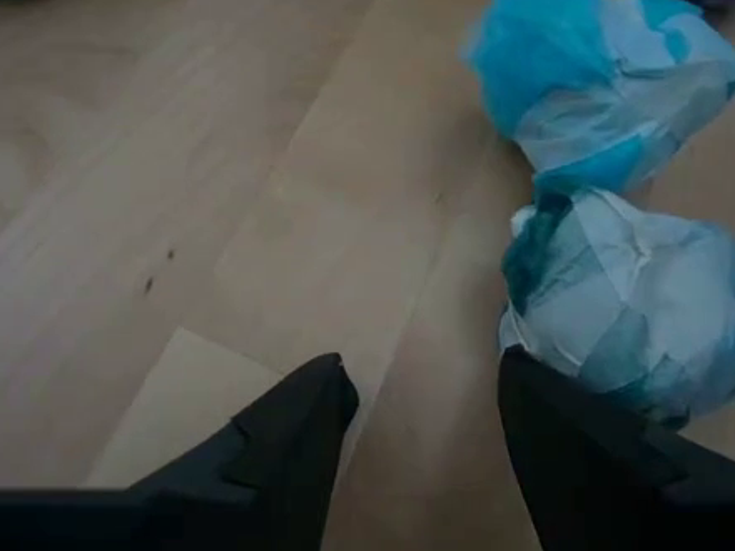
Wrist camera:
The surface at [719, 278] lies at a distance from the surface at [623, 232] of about 0.02 m.
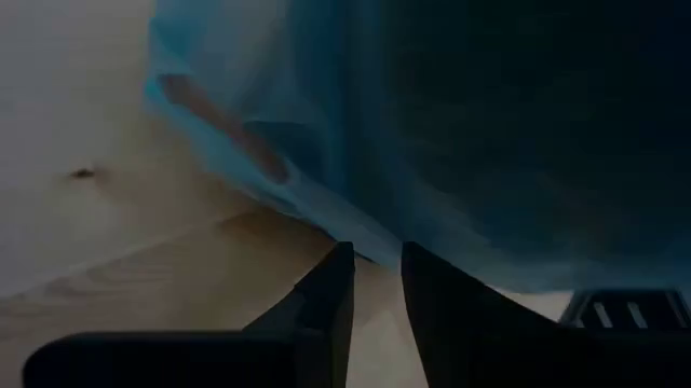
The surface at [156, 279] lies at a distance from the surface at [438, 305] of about 0.13 m.
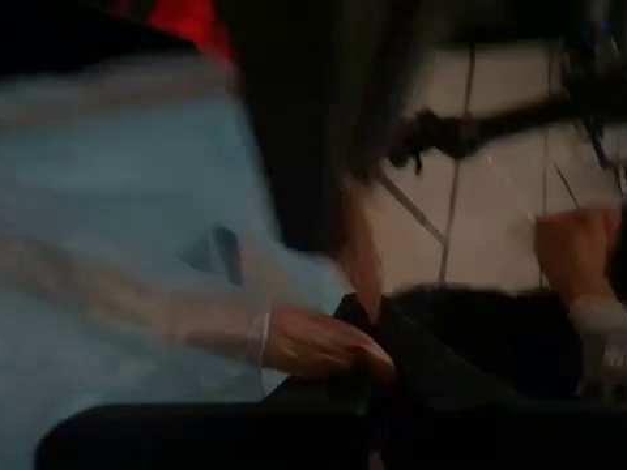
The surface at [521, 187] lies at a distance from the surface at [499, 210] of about 0.54 m.
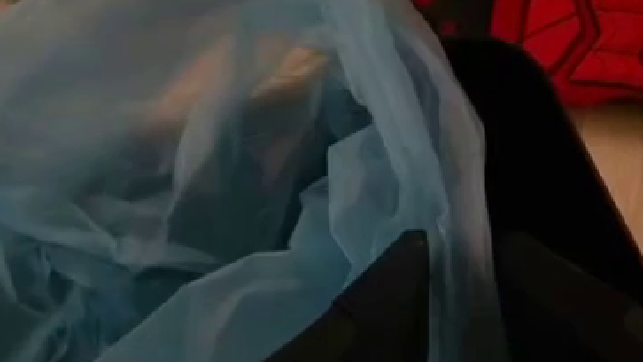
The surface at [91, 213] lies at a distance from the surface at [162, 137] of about 0.03 m.
